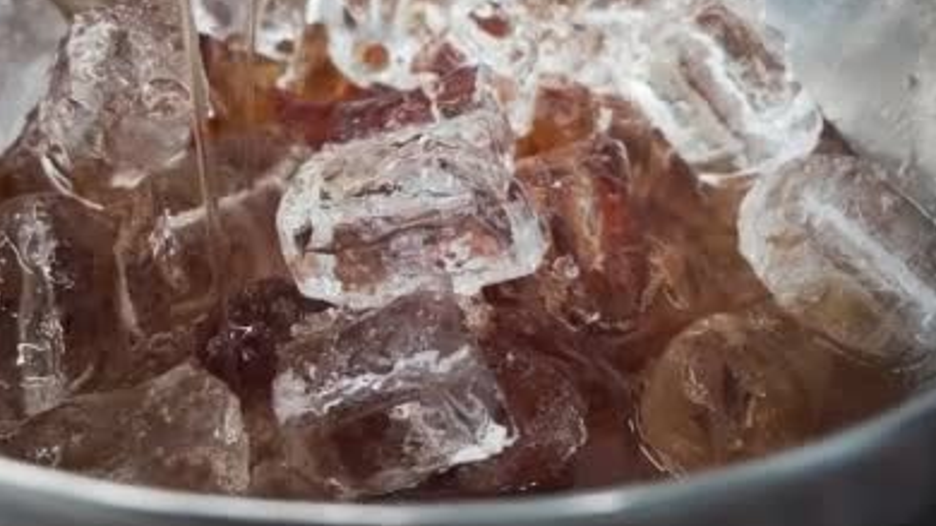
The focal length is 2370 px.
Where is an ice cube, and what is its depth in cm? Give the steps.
Position in the image: (409, 214)
Edge pixels: (279, 238), (522, 193)
Size in pixels = √((522 − 279)² + (238 − 193)²) = 247 px
Physical size ≈ 3.3 cm
Distance = focal length × physical size / size in pixels = 2370 × 3.3 / 247 = 31.7 cm
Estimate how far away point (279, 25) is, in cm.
37.3
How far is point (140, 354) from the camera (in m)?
0.318
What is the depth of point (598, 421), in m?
0.313
